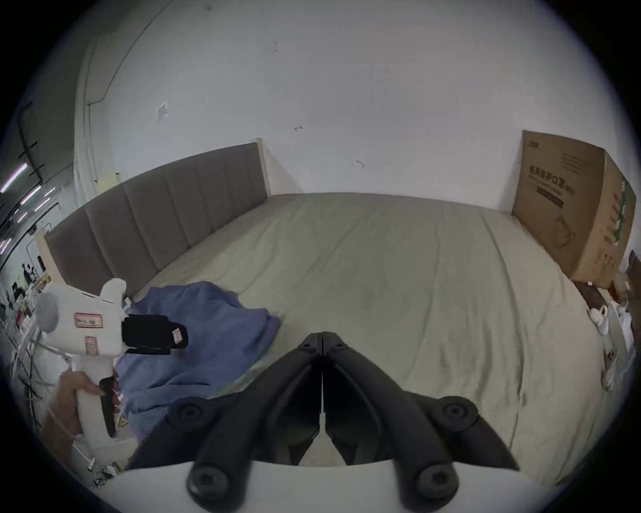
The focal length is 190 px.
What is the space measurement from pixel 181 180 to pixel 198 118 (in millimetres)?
925

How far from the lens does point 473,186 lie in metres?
0.73

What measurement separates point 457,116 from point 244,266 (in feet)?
3.65

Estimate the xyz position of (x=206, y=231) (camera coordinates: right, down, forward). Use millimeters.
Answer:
(-493, -108, 721)

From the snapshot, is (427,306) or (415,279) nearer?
(427,306)

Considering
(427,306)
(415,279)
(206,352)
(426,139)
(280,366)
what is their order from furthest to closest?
1. (426,139)
2. (415,279)
3. (427,306)
4. (206,352)
5. (280,366)

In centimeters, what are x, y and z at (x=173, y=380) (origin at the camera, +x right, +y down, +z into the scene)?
(-25.6, 21.4, 21.7)

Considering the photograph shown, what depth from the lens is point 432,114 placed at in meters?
0.63

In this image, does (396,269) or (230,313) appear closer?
(230,313)

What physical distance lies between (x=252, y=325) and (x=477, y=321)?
1.400ft

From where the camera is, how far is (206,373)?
0.24 metres

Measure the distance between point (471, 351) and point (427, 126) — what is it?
0.94 m

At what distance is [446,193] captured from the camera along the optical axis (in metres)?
0.81

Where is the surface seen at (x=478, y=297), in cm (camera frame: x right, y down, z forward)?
(33.9, 8.8, 31.0)

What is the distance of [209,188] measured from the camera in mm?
702

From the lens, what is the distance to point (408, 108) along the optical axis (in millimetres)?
652

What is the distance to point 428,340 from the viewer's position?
0.26 metres

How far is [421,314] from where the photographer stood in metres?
0.31

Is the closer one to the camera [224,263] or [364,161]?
[224,263]

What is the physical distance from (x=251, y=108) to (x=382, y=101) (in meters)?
0.75

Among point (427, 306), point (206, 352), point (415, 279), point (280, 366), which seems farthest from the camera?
point (415, 279)

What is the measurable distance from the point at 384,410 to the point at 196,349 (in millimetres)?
368

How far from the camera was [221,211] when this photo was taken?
789 mm
